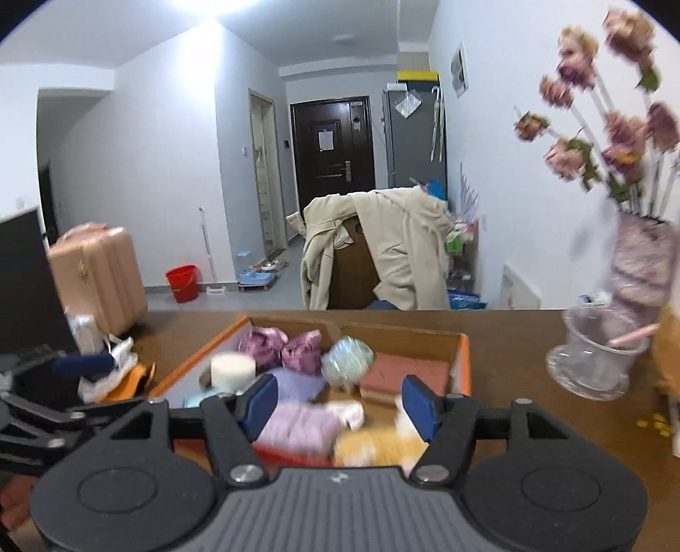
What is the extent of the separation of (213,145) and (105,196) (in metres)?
1.557

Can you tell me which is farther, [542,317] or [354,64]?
[354,64]

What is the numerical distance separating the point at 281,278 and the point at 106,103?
9.662ft

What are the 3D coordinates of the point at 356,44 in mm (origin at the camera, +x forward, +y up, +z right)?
(2918, 3252, 174)

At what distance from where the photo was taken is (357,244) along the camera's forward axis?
1100 millimetres

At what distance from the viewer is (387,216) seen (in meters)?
1.048

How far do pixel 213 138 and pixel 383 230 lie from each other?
7.074 feet

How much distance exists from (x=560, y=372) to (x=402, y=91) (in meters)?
2.870

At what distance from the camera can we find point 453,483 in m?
0.055

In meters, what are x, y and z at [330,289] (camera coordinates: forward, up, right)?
(1.140, 0.060, -0.044)

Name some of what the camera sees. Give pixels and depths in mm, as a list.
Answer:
- table [519, 340]: 481 mm

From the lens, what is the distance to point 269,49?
2.831m

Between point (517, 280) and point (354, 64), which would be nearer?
point (517, 280)

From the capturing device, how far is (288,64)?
345.8cm

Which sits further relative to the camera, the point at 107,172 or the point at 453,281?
the point at 107,172

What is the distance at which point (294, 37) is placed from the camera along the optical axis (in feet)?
8.446

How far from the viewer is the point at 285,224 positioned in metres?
4.201

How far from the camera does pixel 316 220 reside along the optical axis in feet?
3.614
